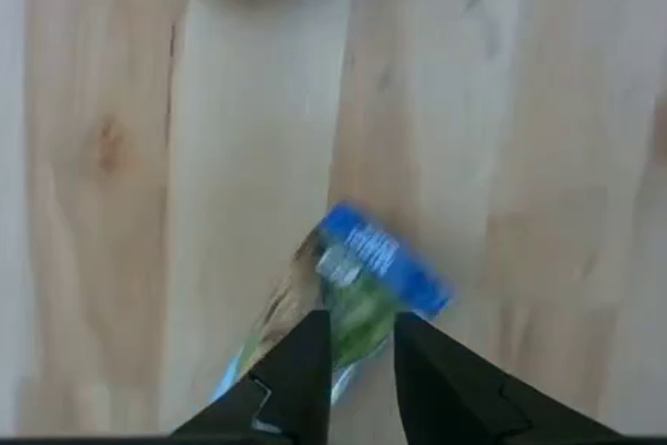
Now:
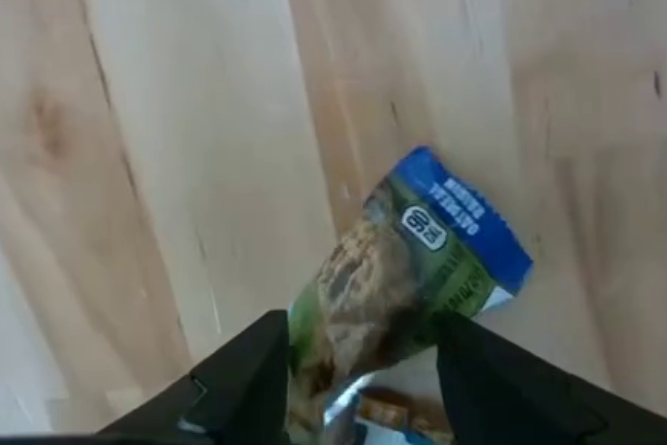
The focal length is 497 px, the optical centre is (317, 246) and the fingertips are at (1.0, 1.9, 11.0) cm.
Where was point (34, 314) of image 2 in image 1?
[36, 297]
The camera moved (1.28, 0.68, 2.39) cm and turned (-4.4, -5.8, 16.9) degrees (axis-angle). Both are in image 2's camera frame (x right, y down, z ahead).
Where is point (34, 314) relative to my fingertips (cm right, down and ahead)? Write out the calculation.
Same point in image 1: (36, 297)
Lens distortion: small
Without the rotation = (36, 297) rotated by (4.4, 5.8, -16.9) degrees = (120, 325)
Disparity in x = 120 - 34 = 86 px
Pixels from centre = 120 - 317 = -197 px
Depth = (focal length × move right - pixels from centre × move ahead) / disparity = (497 × 1.28 - (-197) × 2.39) / 86 = (636.16 - (-470.83)) / 86 = 1106.99 / 86 = 12.9 cm
Right of the camera = (x - centre x) × depth / focal length = (34 - 317) × 12.9 / 497 = -7.3 cm
Down from the camera = (y - centre y) × depth / focal length = (314 - 246) × 12.9 / 497 = 1.8 cm
From the fingertips = (right, down, depth) - fingertips = (-7.3, 1.8, 12.9) - (1.0, 1.9, 11.0) = (-8.3, -0.1, 1.9) cm
If I closed now, would that point be between the fingertips? no
